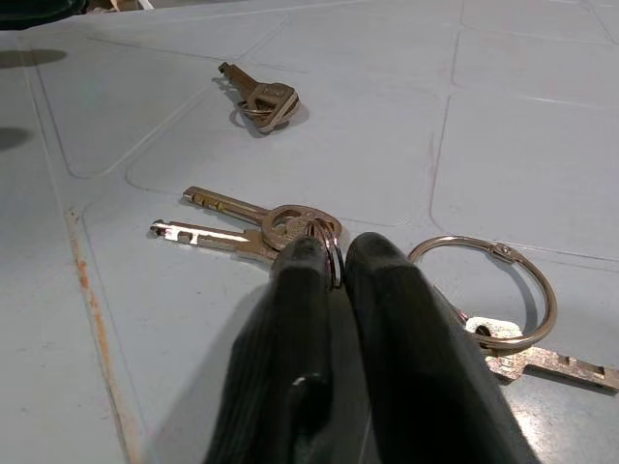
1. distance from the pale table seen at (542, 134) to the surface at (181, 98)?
approximately 16.1 cm
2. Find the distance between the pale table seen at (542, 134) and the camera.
approximately 17.4 cm
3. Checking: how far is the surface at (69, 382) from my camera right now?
approximately 8.8 cm
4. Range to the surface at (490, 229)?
approximately 12.9 cm
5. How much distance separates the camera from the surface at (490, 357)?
approximately 9.5 cm
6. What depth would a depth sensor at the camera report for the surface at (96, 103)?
approximately 17.3 cm
